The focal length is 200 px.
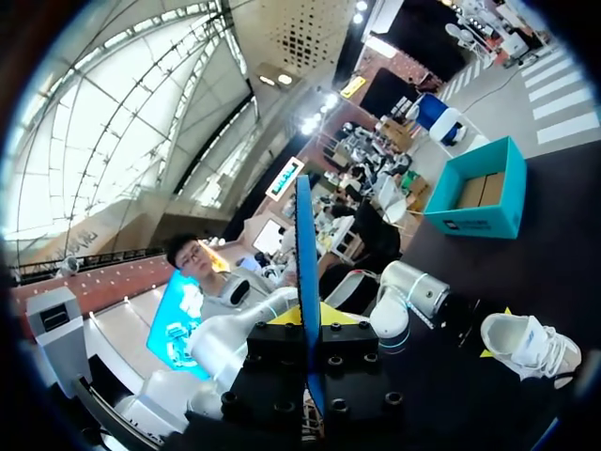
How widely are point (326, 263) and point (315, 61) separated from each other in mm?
5943

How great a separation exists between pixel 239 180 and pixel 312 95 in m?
3.917

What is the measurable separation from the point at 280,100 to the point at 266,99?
47.2 cm

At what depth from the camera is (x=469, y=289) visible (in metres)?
0.429

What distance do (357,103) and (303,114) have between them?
1840 millimetres

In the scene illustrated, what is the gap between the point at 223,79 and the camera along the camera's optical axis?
11.935ft

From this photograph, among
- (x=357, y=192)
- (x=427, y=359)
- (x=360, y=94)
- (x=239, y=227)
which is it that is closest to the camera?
(x=427, y=359)

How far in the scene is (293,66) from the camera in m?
4.622

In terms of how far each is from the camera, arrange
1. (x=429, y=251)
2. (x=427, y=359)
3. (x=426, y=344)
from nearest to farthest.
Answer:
(x=427, y=359) < (x=426, y=344) < (x=429, y=251)

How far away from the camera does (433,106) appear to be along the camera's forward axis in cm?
207.7

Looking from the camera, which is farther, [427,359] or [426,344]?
[426,344]

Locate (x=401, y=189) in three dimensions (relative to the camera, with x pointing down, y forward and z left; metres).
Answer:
(-0.671, 2.902, -1.404)

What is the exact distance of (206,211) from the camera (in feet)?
19.887

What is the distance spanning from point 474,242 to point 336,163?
6214 mm

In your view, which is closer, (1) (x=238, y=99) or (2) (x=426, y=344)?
(2) (x=426, y=344)

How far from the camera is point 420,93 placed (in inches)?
180.94

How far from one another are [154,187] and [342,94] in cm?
608.8

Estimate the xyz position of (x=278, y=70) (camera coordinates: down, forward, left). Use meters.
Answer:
(-5.114, 4.710, 1.125)

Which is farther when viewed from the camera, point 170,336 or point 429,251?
point 170,336

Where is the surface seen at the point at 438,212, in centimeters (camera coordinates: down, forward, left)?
(-6.4, 58.6, -43.0)

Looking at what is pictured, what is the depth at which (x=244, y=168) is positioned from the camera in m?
6.510

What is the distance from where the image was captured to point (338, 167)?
20.790 feet

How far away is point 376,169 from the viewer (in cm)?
468.5
